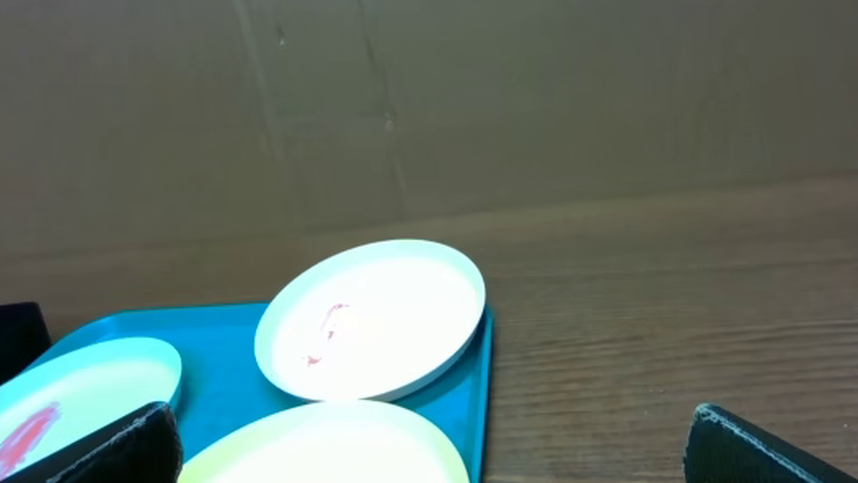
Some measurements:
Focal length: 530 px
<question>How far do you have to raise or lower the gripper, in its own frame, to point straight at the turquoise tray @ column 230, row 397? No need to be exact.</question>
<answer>20 cm down</answer>
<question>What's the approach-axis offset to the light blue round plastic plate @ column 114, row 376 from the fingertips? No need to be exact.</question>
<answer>28 cm</answer>
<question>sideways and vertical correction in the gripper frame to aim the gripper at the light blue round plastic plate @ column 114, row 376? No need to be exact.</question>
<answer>27 cm to the left / 22 cm down</answer>
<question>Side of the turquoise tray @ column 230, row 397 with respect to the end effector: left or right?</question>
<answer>left</answer>
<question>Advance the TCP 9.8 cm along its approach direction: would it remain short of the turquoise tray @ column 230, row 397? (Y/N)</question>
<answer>Y</answer>
